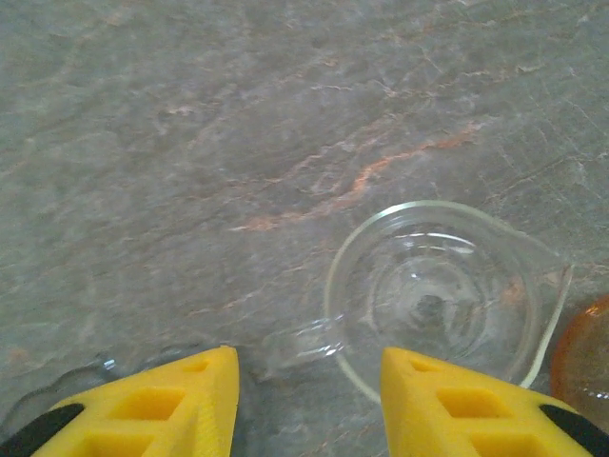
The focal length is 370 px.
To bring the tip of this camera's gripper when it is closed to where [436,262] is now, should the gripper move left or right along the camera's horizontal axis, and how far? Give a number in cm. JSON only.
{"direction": "right", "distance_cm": 7.7}

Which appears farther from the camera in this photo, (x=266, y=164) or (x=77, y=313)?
(x=77, y=313)

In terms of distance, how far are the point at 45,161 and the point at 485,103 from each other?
0.378m

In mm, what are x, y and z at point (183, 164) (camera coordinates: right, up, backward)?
(-100, 49, -297)

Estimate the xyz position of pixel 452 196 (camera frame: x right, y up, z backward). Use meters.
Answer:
(0.090, 0.018, -0.231)

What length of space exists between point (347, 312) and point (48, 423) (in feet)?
0.613

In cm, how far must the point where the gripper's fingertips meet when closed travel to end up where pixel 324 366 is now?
14.8

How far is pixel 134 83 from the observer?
333mm

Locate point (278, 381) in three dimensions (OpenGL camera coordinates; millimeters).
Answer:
(-19, -100, -238)

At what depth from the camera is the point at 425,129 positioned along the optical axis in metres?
0.245

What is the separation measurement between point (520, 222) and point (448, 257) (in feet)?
0.150

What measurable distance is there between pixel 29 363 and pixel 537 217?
1.274 feet

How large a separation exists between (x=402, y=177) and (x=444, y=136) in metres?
0.038

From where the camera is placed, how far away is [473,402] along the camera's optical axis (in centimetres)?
7.2

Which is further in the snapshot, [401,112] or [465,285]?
[401,112]

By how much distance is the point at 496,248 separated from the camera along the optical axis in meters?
0.217

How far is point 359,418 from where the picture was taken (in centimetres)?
21.9

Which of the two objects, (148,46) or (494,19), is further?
(148,46)

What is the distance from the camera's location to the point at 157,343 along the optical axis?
0.269m

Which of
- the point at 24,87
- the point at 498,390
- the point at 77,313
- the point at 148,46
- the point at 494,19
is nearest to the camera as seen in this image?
the point at 498,390

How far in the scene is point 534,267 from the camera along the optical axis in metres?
0.209

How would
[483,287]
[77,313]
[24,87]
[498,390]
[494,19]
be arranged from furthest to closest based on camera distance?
[24,87], [77,313], [494,19], [483,287], [498,390]

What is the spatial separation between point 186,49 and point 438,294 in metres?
0.287

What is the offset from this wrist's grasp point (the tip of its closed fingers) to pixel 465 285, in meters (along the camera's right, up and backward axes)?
(0.092, 0.000, -0.124)

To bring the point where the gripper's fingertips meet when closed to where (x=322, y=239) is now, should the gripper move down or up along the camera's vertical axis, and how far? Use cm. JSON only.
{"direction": "up", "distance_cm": 2.6}

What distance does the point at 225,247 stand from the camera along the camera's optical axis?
0.885 feet

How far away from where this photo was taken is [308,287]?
24.5 cm
